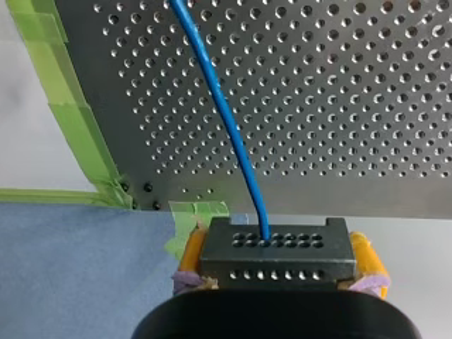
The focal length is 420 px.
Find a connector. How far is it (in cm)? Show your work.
Position in the image: (276, 250)
Opposite edges: (198, 253), (353, 253)
Apparent size = 353 - 198 = 155 px
Real size ≈ 4.1 cm
Distance = focal length × real size / apparent size = 420 × 4.1 / 155 = 11.1 cm
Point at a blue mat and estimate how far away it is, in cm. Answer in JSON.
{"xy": [57, 269], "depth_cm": 64.8}
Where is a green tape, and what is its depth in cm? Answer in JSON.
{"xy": [78, 127], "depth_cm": 44.4}
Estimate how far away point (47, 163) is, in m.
0.493
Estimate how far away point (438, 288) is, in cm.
60.6
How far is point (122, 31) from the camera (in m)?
0.361
